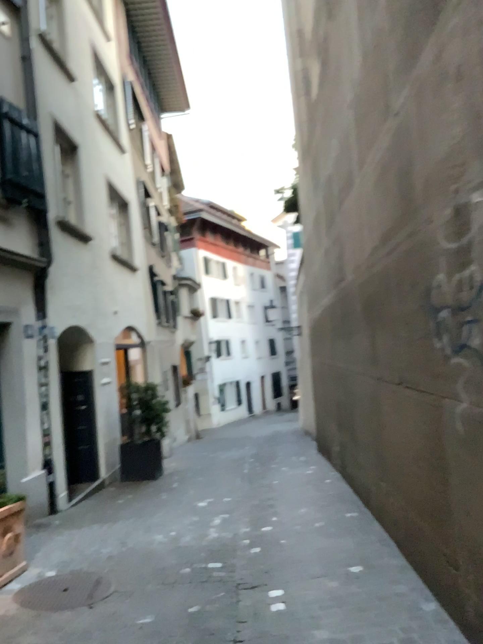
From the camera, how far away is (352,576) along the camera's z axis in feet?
11.9

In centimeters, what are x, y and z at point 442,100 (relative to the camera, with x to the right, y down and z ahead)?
(91, -96, 242)

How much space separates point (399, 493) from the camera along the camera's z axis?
3812 millimetres

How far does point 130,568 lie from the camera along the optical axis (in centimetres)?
419

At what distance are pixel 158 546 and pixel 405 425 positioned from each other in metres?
2.50

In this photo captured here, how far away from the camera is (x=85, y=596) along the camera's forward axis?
3.69 meters

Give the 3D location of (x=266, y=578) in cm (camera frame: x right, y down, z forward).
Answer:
(18, 182, 374)

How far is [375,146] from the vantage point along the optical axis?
12.9ft

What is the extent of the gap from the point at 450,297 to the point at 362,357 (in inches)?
98.9

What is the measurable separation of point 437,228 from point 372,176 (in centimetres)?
161

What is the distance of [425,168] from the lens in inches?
107

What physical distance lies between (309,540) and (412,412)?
1.77 meters

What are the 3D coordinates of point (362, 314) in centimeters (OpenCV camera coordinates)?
(108, 0, 480)

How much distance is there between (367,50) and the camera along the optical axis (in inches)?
155

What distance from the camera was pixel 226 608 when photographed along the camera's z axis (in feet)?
10.8

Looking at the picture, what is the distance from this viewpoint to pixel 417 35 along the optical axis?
2729mm
